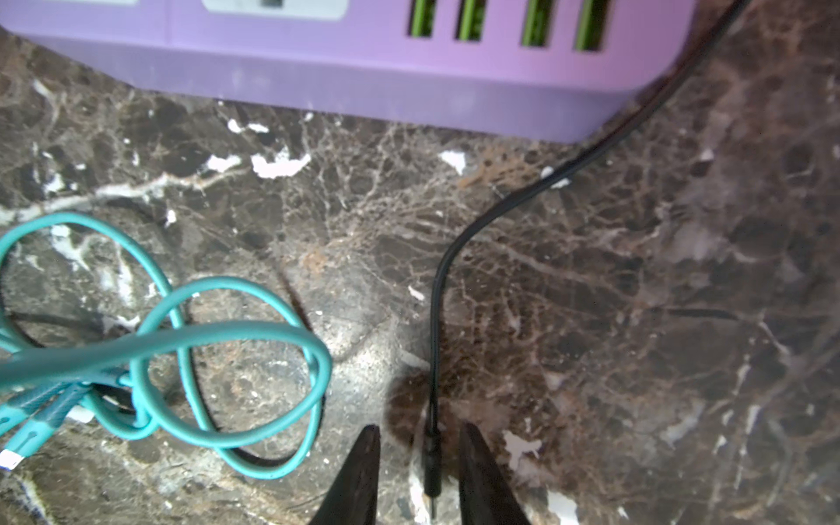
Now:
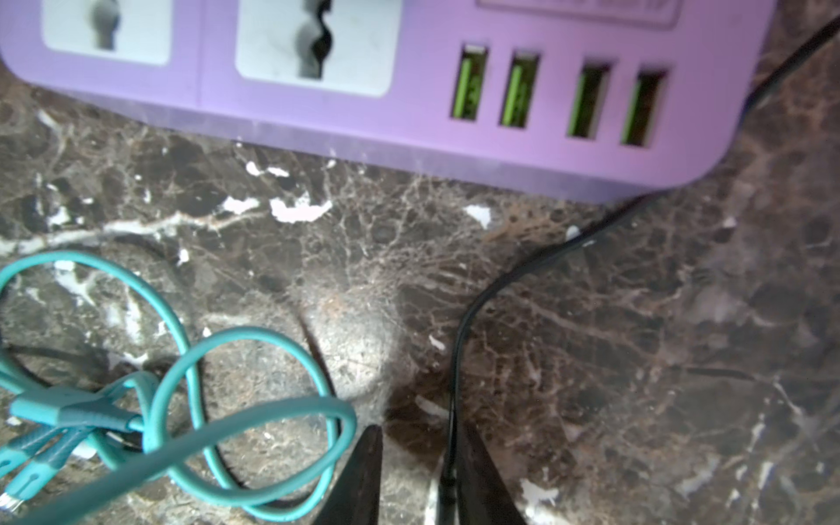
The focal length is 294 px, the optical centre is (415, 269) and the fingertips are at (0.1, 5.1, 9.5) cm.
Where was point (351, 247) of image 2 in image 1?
[329, 200]
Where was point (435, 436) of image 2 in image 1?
[417, 389]
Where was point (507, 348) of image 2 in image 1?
[485, 296]
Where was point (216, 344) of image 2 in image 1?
[197, 291]
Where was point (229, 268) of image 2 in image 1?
[214, 227]
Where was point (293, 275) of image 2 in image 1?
[275, 231]
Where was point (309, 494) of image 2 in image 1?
[294, 452]
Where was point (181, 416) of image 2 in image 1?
[172, 377]
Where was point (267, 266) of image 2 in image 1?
[250, 223]
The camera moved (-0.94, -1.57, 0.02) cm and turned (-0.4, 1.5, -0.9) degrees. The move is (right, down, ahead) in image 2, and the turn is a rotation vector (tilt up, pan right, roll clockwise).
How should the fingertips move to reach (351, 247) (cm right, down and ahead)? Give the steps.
Match in image 1: (329, 200)
Lens distortion: small
With the camera's turn undone = (329, 200) rotated by (0.4, -1.5, 0.9) degrees = (322, 196)
Shift in y = 196 - 247 = -51 px
Pixels from centre = 196 - 269 = -73 px
Depth = (focal length * move down - pixels from centre * move ahead) / shift = (294 * (-1.57) - (-73) * 0.02) / (-51) = (-461.58 - (-1.46)) / (-51) = -460.12 / (-51) = 9.0 cm
Right of the camera = (x - centre x) * depth / focal length = (351 - 415) * 9.0 / 294 = -2.0 cm
Down from the camera = (y - centre y) * depth / focal length = (247 - 269) * 9.0 / 294 = -0.7 cm
From the fingertips = (right, down, depth) - fingertips = (-2.0, -0.7, 9.0) - (0.1, 5.1, 9.5) = (-2.1, -5.8, -0.5) cm
Between the fingers? no
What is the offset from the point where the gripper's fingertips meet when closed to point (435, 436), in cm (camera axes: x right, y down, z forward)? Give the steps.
Match in image 1: (417, 389)
Lens distortion: small
With the camera's turn undone = (417, 389) rotated by (0.4, -1.5, 0.9) degrees = (407, 387)
Shift in y = 387 - 436 = -49 px
Pixels from centre = 387 - 269 = 118 px
Depth = (focal length * move down - pixels from centre * move ahead) / shift = (294 * (-1.57) - 118 * 0.02) / (-49) = (-461.58 - 2.36) / (-49) = -463.94 / (-49) = 9.5 cm
Right of the camera ~ 0.6 cm
Down from the camera ~ 5.0 cm
From the fingertips = (right, down, depth) - fingertips = (0.6, 5.0, 9.5) - (0.1, 5.1, 9.5) = (0.5, -0.1, 0.0) cm
Between the fingers? yes
